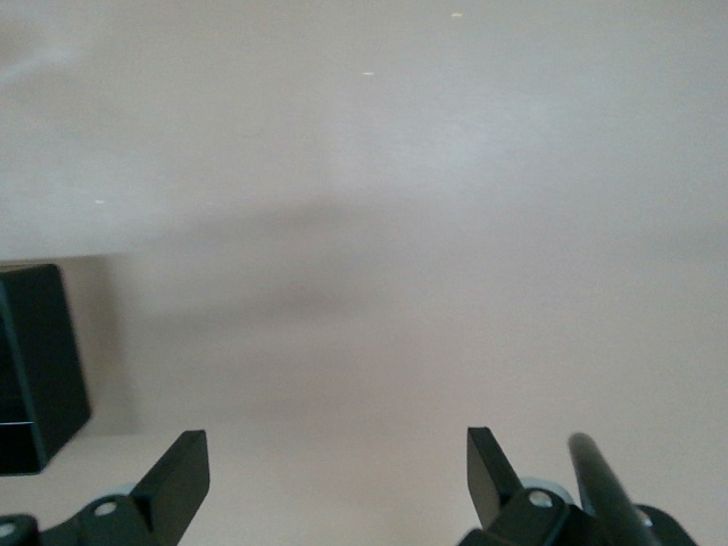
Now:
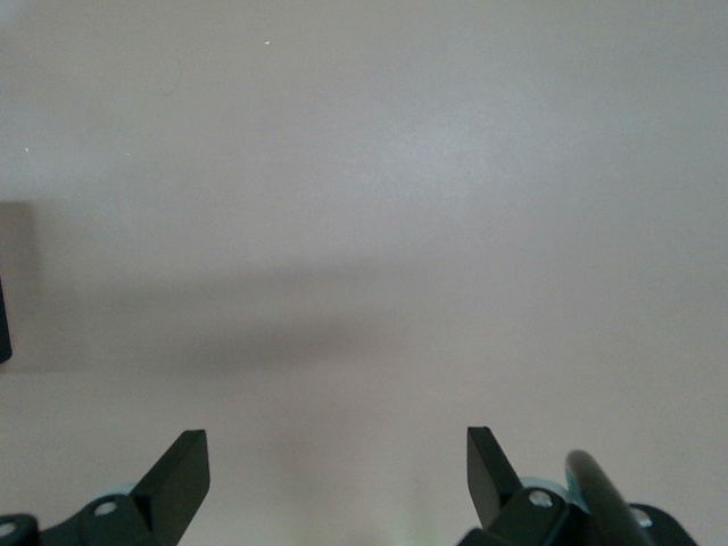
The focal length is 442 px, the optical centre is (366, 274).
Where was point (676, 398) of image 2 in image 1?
out of view
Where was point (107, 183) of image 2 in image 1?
[188, 236]
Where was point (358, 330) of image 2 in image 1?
[466, 388]
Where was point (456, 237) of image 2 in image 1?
[578, 287]
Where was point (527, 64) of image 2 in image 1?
[670, 91]
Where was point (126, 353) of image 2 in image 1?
[213, 413]
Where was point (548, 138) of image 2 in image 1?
[690, 176]
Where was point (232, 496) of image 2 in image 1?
out of view
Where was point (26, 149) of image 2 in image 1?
[100, 201]
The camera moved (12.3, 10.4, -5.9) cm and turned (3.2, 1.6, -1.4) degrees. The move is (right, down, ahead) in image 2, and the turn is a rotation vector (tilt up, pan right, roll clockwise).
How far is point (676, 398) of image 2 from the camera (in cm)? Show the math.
In image 1: out of view, so can't triangulate
Depth ≈ 63.4 cm
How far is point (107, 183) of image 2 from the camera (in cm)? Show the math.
In image 1: (188, 236)
Lens distortion: small
With the camera's turn undone = (188, 236) rotated by (-3.2, -1.6, 1.4) degrees = (175, 256)
Parallax in y = 256 - 183 = 73 px
Pixels from centre = 256 - 274 = -18 px
Depth = (focal length · move down - pixels from centre · move ahead) / parallax = (442 · 10.4 - (-18) · (-5.9)) / 73 = (4596.8 - 106.2) / 73 = 4490.6 / 73 = 61.5 cm
